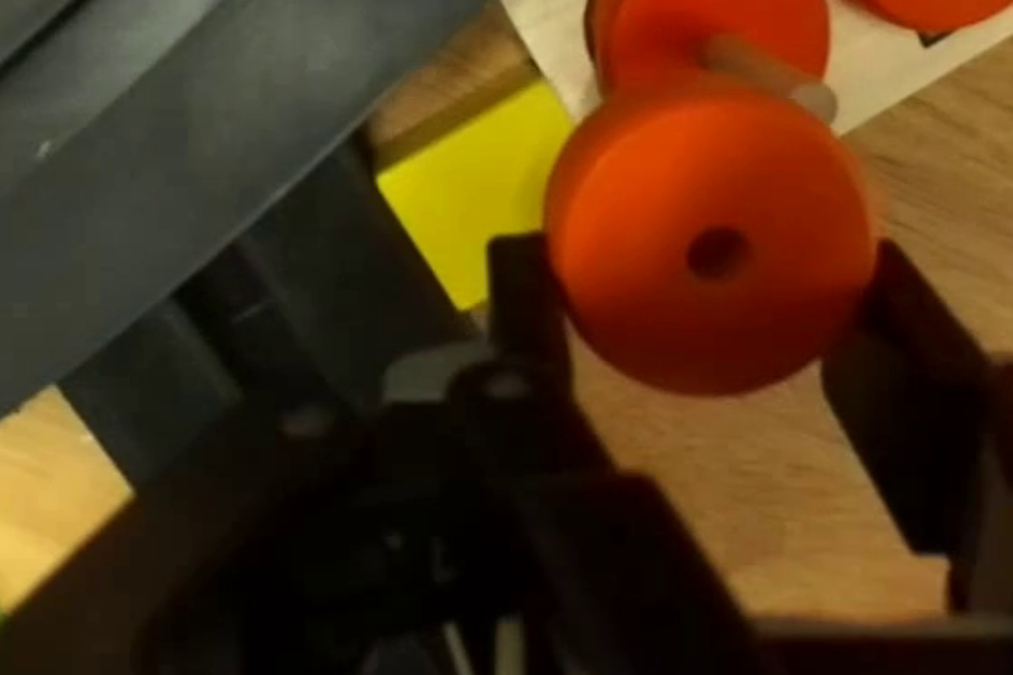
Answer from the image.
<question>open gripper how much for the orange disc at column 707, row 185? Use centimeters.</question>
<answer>It's about 3.7cm across.</answer>
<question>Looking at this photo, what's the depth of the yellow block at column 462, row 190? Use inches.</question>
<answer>Roughly 8.6in from the viewpoint.</answer>
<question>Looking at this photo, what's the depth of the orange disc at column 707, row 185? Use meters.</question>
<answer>About 0.155m from the camera.</answer>
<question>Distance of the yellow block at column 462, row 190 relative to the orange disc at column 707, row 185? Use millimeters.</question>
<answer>About 70mm.</answer>
